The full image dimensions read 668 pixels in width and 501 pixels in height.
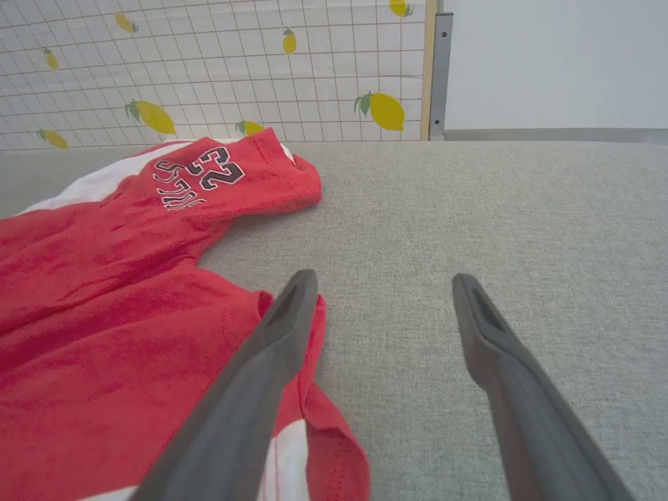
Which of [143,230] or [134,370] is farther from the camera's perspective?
[143,230]

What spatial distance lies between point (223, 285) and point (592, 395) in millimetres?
186

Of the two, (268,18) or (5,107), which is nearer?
(268,18)

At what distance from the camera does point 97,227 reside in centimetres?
22.6

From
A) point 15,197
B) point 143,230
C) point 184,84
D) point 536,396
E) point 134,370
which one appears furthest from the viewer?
point 184,84

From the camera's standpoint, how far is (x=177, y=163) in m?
0.258

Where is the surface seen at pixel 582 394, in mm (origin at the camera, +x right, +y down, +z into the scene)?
(111, 65, 141)

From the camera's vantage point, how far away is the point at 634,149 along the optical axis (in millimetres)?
300

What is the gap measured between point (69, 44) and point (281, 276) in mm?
966

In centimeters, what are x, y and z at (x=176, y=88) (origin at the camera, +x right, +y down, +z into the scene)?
(-37.3, -38.6, 84.4)

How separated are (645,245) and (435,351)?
0.544 feet

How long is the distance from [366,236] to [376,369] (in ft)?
0.303

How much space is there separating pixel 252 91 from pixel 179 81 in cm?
17.3

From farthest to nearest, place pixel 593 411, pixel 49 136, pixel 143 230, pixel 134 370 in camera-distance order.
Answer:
pixel 49 136 → pixel 143 230 → pixel 134 370 → pixel 593 411

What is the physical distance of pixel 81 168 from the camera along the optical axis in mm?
353

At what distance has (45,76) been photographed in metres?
0.877

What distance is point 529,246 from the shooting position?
207 mm

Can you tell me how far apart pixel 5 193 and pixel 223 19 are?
58.4cm

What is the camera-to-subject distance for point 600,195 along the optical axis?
24.0 centimetres

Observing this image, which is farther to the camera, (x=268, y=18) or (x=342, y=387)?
(x=268, y=18)

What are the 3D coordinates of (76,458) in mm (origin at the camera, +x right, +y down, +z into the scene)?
(-102, 83, 142)

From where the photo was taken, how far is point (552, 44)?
77.8 centimetres

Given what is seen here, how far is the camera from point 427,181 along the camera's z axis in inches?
10.76
